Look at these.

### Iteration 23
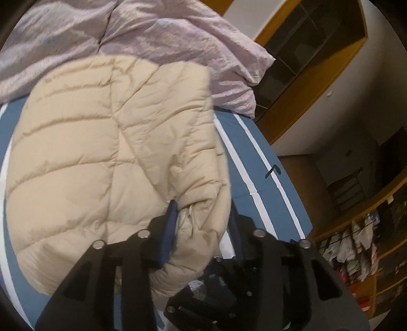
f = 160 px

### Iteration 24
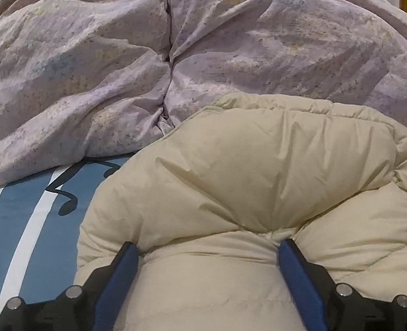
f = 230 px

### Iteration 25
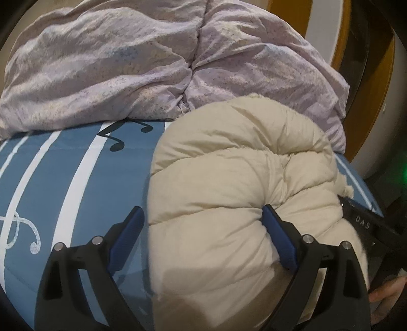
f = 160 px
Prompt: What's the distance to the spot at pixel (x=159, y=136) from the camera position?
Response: 26.4 centimetres

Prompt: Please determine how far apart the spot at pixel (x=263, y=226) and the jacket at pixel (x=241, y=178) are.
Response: 3.9 centimetres

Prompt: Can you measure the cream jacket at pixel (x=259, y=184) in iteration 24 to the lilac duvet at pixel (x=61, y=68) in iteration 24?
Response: 27.7 centimetres

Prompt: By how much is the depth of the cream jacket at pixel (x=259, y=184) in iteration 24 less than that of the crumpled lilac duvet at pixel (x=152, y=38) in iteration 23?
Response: 16.3 centimetres

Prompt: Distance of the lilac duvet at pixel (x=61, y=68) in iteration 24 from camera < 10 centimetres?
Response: No

